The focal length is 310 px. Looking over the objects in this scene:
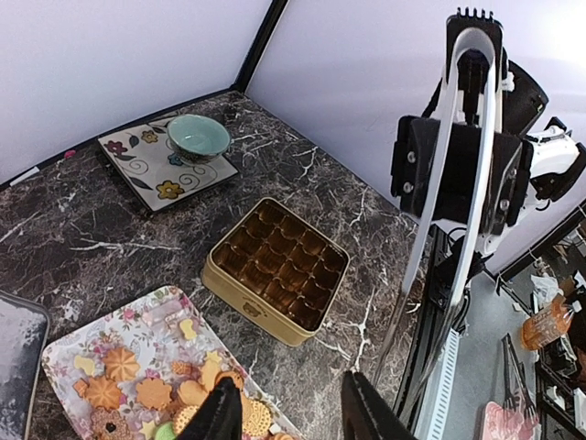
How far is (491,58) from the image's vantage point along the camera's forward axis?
0.140 m

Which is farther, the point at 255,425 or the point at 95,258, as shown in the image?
the point at 95,258

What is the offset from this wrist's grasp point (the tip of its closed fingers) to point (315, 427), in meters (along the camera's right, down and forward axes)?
(0.038, 0.226, 0.271)

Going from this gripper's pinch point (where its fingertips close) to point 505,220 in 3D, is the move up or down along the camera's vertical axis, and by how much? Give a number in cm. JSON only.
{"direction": "up", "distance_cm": 5.5}

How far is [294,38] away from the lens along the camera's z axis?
2.579 ft

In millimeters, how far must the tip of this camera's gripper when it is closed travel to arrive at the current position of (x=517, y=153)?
174

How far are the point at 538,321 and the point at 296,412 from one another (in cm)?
77.6

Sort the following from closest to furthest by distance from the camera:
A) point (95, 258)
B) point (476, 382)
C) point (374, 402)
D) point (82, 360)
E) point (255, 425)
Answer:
1. point (374, 402)
2. point (82, 360)
3. point (255, 425)
4. point (95, 258)
5. point (476, 382)

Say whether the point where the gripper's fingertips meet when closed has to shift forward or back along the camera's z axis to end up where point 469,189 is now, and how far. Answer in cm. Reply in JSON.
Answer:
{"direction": "forward", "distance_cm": 9.8}

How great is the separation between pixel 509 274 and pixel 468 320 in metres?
0.301

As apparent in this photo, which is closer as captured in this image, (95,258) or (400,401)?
(95,258)

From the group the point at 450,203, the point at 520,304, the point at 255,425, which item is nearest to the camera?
the point at 450,203

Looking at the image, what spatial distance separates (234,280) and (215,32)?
23.03 inches

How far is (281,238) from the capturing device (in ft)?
1.622

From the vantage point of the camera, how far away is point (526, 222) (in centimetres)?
70.9

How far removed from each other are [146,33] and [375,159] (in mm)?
662

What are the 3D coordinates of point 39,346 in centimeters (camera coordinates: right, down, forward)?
(-29.1, 14.9, 27.3)

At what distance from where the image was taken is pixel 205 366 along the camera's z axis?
33.4 cm

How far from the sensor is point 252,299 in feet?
1.334

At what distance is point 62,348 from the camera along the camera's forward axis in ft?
0.933

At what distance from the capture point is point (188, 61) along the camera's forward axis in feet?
2.107

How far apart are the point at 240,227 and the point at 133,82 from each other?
1.234 ft

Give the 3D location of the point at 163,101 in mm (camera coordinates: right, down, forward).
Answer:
(-286, -281, 664)

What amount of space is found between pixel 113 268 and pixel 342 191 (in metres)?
0.540

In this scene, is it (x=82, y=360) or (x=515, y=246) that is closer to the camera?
(x=82, y=360)

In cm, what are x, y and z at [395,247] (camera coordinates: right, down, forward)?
(25.4, 5.9, 69.8)

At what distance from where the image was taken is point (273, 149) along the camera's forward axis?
2.414 feet
